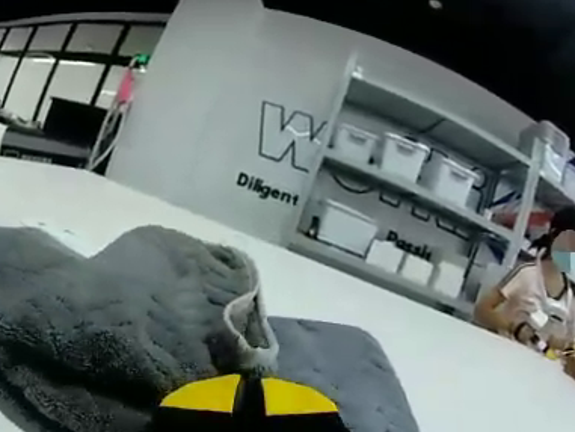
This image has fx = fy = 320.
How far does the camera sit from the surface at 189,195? approx. 8.6 feet
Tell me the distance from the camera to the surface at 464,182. approx. 6.2 feet
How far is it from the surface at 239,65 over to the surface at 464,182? approx. 6.6 feet
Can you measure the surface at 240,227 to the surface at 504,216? approx. 7.8 feet
